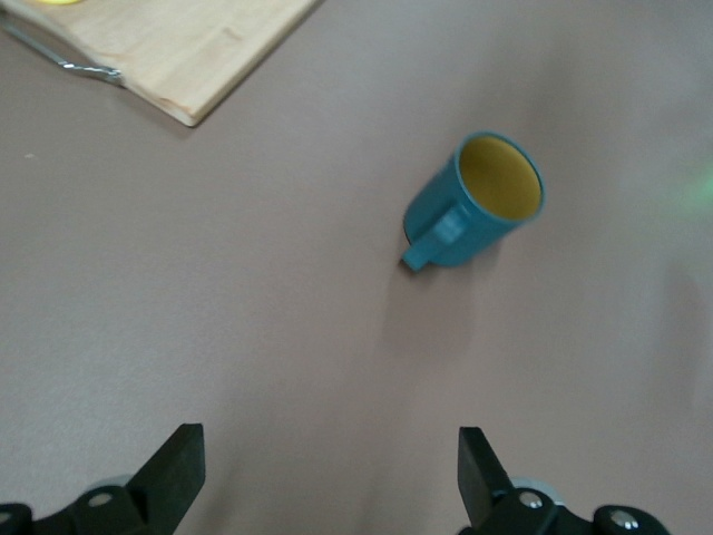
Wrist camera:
- Identify whether the handle at [453, 222] is left or right of the gripper in the image. Reply in plain English.
- Right!
- The handle at [453, 222] — how far ahead of the fingertips along the approach axis? Use inches. Reply in plain English.
- 6.0 inches.
- which one closer to gripper, the cup or the cutting board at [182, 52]? Reply in plain English.
- Pretty sure it's the cup.
- For pointing straight at the handle at [453, 222], is the needed shift up or down in the camera frame? Reply in plain English.
- In the picture, up.
